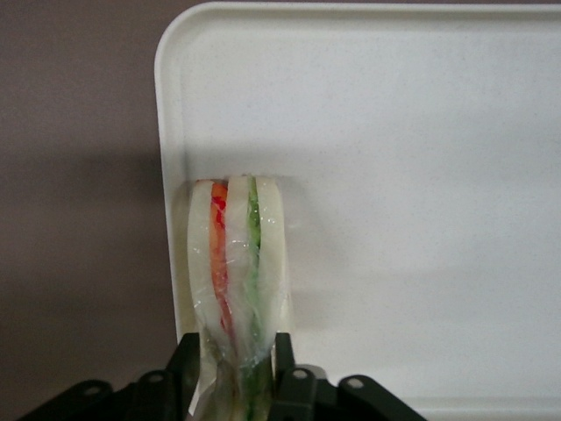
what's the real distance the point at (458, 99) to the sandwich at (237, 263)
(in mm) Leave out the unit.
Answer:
151
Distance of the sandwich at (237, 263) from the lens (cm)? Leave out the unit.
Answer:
15.0
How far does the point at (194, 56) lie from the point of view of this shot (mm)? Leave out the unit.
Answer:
182
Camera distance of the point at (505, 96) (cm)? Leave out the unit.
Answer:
18.9
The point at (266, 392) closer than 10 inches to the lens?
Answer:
Yes.
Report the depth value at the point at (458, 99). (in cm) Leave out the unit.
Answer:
18.9
